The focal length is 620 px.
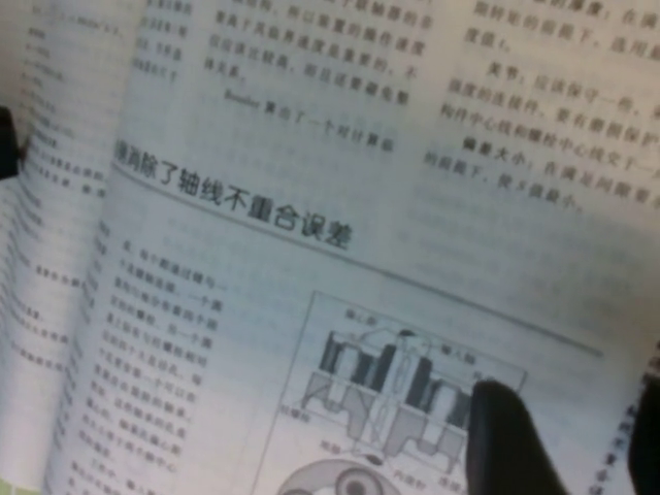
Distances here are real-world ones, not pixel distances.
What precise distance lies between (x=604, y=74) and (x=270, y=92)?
0.067 m

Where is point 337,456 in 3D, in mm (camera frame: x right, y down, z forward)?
(2, 45, 144)

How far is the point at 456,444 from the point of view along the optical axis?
0.134m

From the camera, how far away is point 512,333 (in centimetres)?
12.8

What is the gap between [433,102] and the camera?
127 millimetres

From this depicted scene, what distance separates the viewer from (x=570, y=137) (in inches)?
4.73

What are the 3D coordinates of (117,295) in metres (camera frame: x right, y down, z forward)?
(-0.054, 0.009, 0.161)

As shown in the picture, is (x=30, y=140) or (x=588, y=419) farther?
(x=30, y=140)

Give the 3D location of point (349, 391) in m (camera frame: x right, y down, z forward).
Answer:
(0.005, 0.029, 0.140)

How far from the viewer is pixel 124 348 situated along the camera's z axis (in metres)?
0.162

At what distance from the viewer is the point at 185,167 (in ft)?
0.479

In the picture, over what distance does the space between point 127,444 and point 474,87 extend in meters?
0.122

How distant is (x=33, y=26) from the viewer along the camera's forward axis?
19.7cm

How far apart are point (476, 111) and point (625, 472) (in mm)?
77

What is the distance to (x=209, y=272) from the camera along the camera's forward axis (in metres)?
0.147

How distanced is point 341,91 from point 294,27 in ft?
0.057

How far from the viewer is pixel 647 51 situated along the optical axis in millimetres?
114

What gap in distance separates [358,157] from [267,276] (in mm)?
34

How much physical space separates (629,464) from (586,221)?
0.047m

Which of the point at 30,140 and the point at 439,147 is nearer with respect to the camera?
the point at 439,147

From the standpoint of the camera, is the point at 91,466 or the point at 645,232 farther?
the point at 91,466
